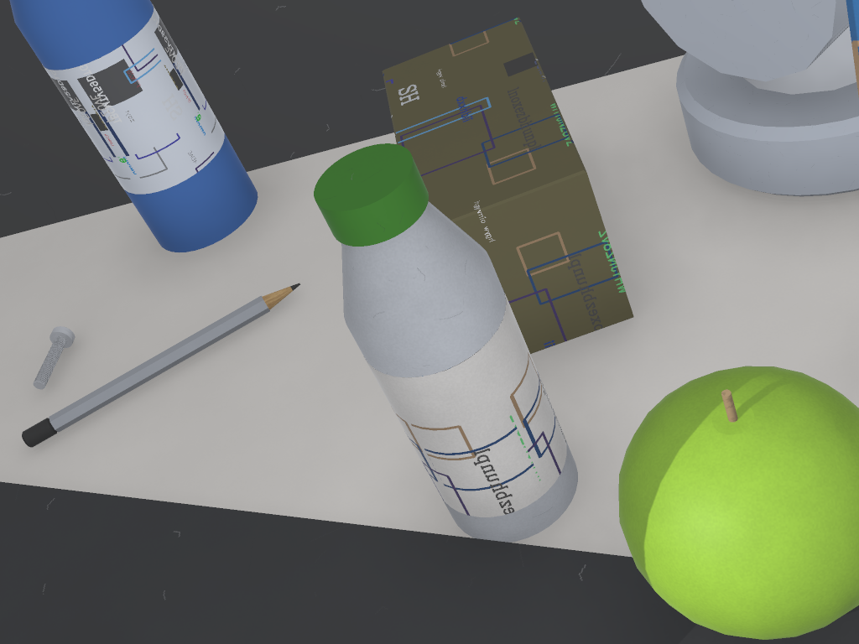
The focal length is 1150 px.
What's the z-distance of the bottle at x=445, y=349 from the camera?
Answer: About 33.6 cm
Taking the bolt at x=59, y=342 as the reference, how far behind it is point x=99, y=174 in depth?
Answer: About 27.5 cm
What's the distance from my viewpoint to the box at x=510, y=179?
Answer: About 41.9 cm
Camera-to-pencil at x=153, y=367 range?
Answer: About 53.1 cm
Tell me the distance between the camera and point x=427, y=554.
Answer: About 40.0 cm
